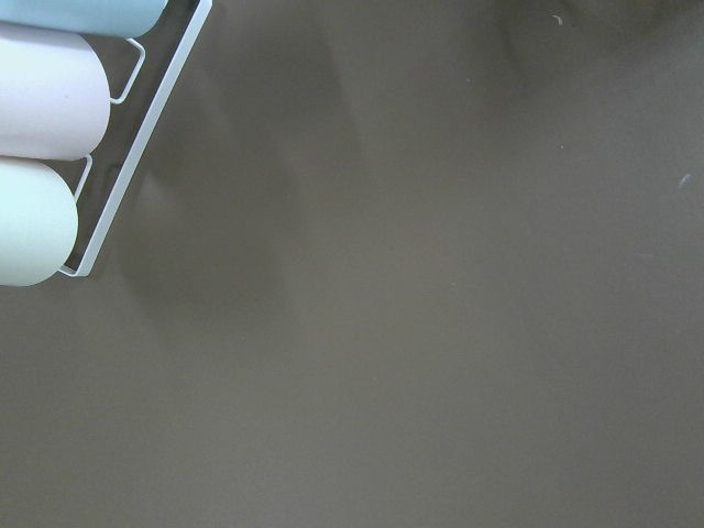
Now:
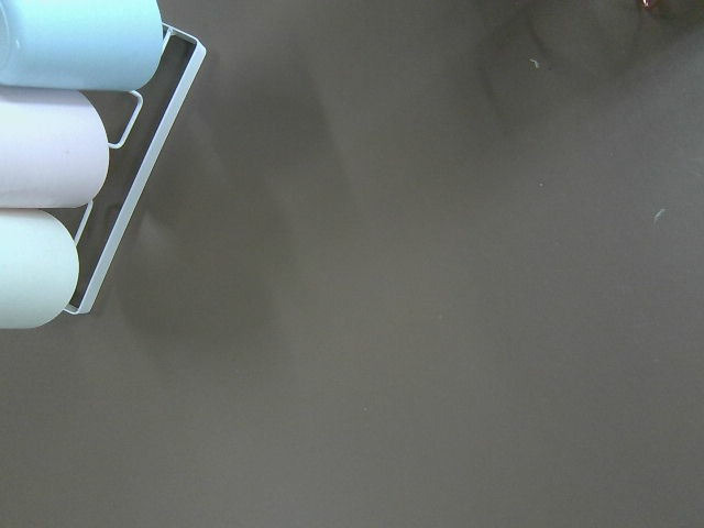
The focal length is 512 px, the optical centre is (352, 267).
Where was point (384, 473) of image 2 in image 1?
[392, 444]
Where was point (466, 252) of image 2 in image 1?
[482, 218]
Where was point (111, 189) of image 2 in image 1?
[111, 148]
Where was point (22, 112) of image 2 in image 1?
[18, 51]
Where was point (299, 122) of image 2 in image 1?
[309, 79]
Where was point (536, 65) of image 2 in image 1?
[559, 21]
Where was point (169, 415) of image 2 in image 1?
[172, 383]
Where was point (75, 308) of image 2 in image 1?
[73, 271]
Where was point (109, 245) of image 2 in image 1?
[109, 207]
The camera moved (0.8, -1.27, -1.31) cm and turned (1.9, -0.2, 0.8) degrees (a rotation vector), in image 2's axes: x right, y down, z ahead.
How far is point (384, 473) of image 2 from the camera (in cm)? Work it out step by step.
Same point in image 1: (392, 444)
Lens distortion: small
Corrected for the turn = (392, 444) rotated by (-1.9, 0.2, -0.8) degrees = (397, 463)
Shift in x = 397 - 384 = 13 px
Pixels from centre = 397 - 352 = 45 px
Depth = (focal length · move right - pixels from centre · move ahead) / shift = (512 · 0.8 - 45 · (-1.31)) / 13 = (409.6 - (-58.95)) / 13 = 468.55 / 13 = 36.0 cm
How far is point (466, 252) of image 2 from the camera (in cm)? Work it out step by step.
Same point in image 1: (482, 218)
Lens distortion: small
Corrected for the turn = (482, 218) rotated by (-1.9, 0.2, -0.8) degrees = (483, 233)
Shift in y = 233 - 252 = -19 px
Pixels from centre = 233 - 267 = -34 px
Depth = (focal length · move down - pixels from centre · move ahead) / shift = (512 · (-1.27) - (-34) · (-1.31)) / (-19) = (-650.24 - 44.54) / (-19) = -694.78 / (-19) = 36.6 cm
